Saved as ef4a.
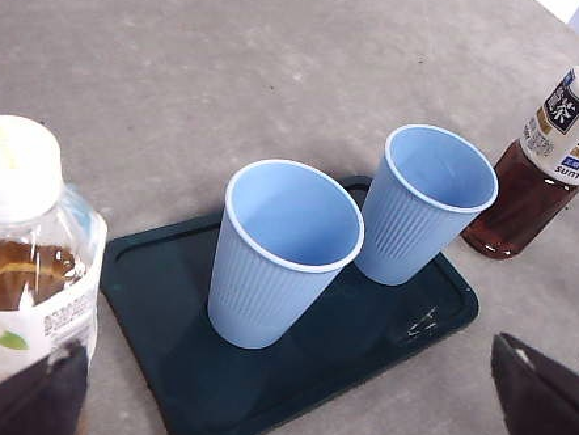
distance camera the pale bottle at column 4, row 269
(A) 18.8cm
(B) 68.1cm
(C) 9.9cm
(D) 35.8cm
(A)

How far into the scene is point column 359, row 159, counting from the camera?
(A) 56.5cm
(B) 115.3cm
(A)

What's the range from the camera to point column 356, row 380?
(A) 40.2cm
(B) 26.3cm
(A)

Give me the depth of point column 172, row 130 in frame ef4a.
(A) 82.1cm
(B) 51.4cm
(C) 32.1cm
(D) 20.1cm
(B)

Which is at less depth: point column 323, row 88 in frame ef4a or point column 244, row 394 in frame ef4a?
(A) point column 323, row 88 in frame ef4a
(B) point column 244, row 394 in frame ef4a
(B)

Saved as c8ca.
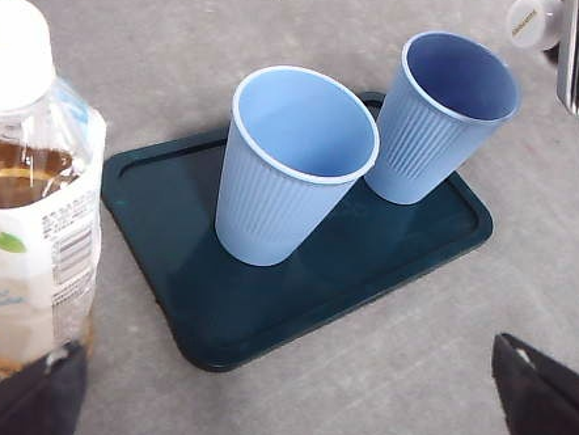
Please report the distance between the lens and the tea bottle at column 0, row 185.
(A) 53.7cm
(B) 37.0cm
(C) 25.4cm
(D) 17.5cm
(D)

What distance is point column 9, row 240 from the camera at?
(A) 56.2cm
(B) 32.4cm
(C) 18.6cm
(C)

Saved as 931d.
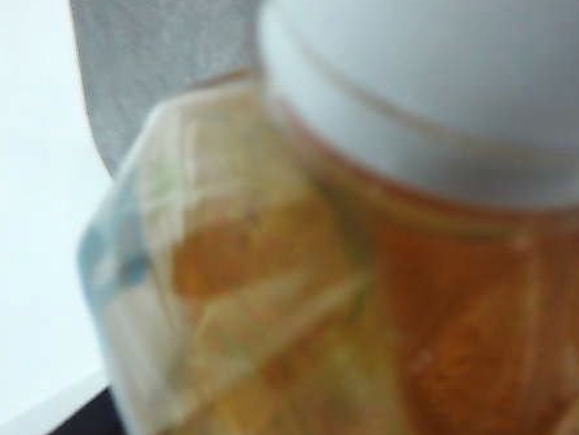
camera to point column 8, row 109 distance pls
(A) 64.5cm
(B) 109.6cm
(A)

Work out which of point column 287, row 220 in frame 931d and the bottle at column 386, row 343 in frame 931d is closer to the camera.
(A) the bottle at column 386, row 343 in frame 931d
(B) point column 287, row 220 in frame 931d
(A)

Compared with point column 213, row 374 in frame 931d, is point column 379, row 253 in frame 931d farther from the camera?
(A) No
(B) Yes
(B)

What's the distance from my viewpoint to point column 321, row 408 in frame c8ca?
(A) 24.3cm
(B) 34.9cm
(B)

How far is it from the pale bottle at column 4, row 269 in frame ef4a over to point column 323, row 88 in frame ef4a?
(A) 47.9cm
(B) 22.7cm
(A)

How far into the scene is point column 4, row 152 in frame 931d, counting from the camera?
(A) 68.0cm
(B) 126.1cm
(A)

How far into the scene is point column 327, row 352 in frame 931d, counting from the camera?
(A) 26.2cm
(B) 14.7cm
(B)

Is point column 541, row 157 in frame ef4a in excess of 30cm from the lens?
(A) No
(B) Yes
(B)

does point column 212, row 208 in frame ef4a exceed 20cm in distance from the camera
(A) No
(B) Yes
(B)

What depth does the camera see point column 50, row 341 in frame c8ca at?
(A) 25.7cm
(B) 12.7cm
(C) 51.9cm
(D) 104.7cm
(A)

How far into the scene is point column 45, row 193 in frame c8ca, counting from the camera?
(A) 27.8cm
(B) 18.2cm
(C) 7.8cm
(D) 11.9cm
(B)

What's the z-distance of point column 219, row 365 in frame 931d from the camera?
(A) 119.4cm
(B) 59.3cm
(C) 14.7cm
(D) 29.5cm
(C)

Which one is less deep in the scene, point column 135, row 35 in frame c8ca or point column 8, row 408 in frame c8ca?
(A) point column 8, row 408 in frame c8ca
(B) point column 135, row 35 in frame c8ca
(A)

